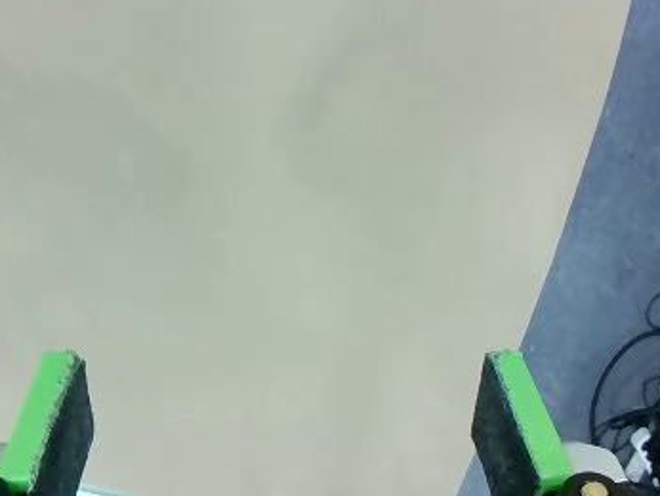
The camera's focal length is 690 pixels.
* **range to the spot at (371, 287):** 433 millimeters.
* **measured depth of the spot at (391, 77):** 389 millimeters.
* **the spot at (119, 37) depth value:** 364 millimeters.
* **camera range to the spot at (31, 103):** 370 millimeters.
